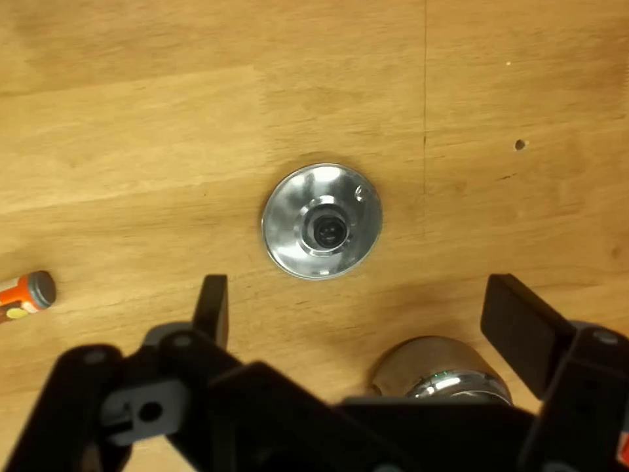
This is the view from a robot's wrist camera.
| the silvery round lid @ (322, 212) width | 9.6 cm |
